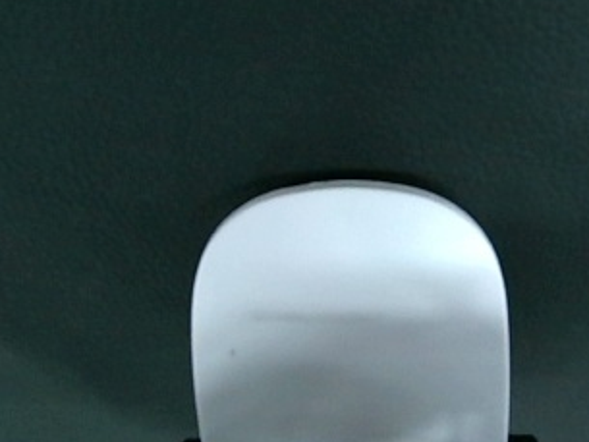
How far is the point at [472, 429] located from the point at [18, 375] (cm)? Leave out the unit.
10.3
What's the camera's distance to the point at [230, 278] (cm)? Leave out the unit.
13.7
Find the depth of the point at [18, 375]. In cm, please. Leave out the unit.
18.1
So how far away from us is the point at [271, 178] in this picture (cm)? Leave out the unit.
14.0
